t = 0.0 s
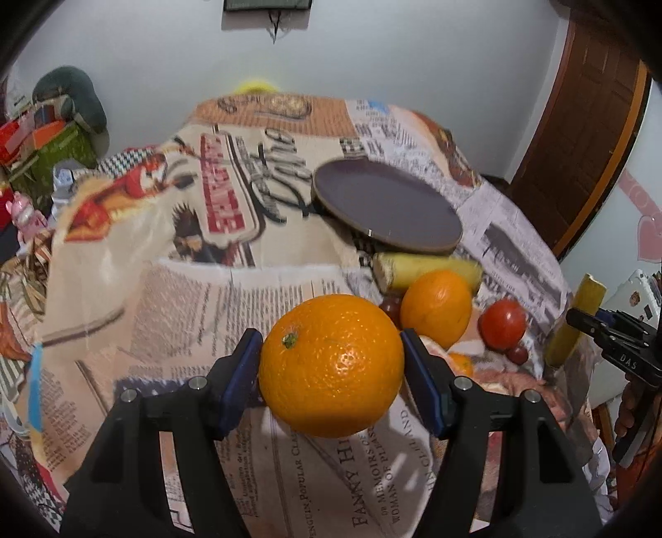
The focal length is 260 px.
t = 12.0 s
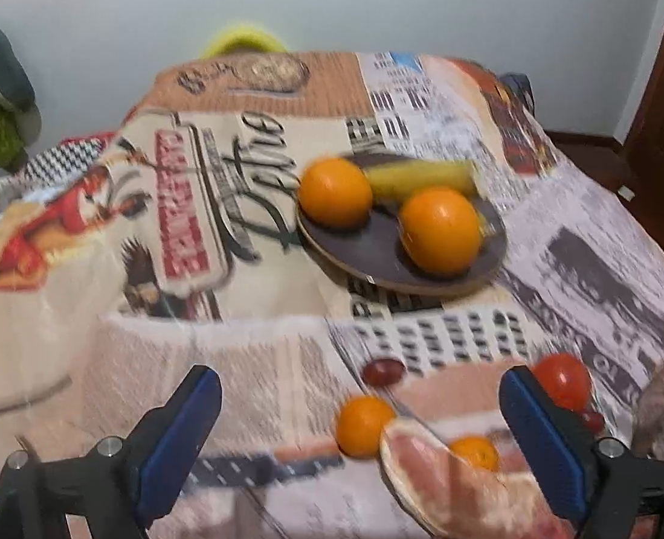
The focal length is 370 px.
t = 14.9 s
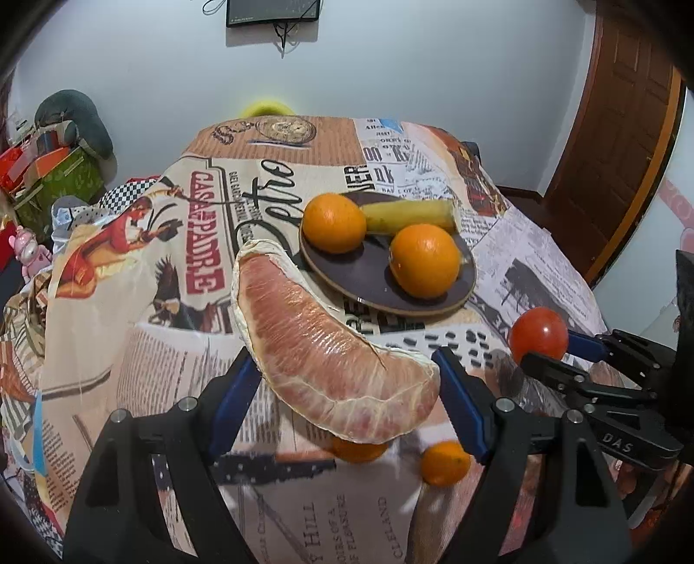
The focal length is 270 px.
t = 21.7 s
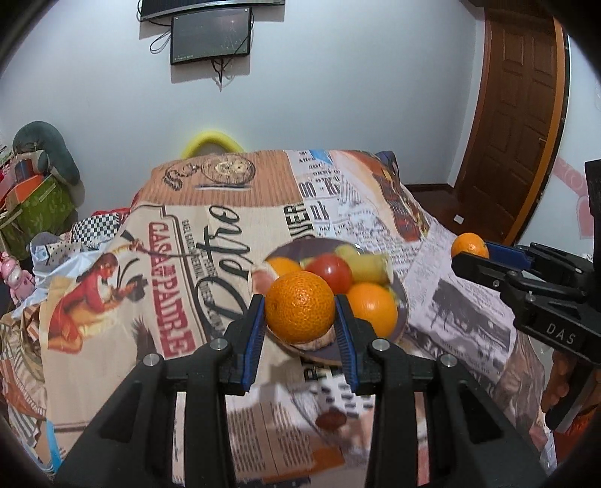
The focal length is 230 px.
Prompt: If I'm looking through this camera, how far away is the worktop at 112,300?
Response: 21.7 centimetres

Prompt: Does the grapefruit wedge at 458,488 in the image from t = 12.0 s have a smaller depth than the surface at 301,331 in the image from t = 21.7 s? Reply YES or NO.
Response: NO

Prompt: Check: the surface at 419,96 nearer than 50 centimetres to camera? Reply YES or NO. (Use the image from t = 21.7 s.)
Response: NO

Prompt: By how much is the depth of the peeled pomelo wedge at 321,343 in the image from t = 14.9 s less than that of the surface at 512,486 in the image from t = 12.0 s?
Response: 6.4 centimetres

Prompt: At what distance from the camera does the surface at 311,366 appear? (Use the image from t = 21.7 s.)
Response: 21.6 centimetres

